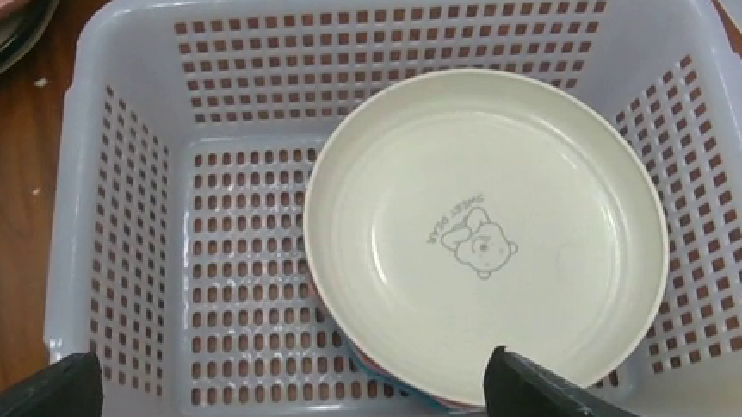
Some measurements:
Prompt: After the gripper moves 14 centimeters in its pointing direction, are the fingertips beyond the point level with the red-rimmed cream plate at pixel (481, 214)? Reply YES or NO.
Response: NO

Prompt: Compared with the white lattice plastic basket at pixel (205, 100), is the red-rimmed cream plate at pixel (481, 214) further right or left in the photo?
Response: right

Prompt: Which direction in the image, down or up, should the red-rimmed cream plate at pixel (481, 214) be moved toward the white lattice plastic basket at pixel (205, 100)?
Response: up

